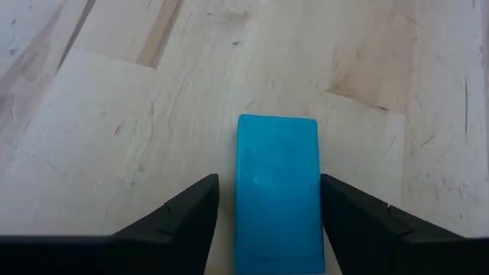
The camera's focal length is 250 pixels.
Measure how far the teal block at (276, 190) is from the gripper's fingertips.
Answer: 0.015 meters
